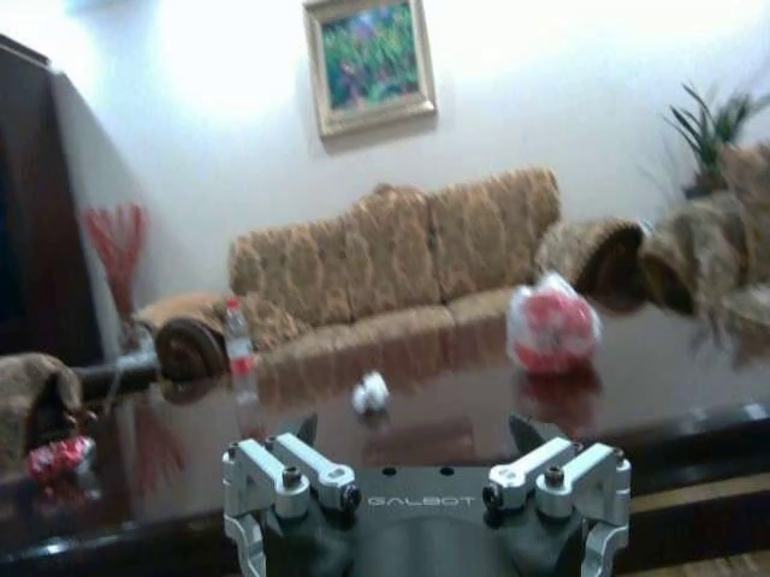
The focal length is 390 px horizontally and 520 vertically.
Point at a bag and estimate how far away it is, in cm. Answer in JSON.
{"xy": [552, 325], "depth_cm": 71.3}
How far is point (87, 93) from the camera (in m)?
2.64
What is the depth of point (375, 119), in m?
2.53
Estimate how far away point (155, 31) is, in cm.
257.3
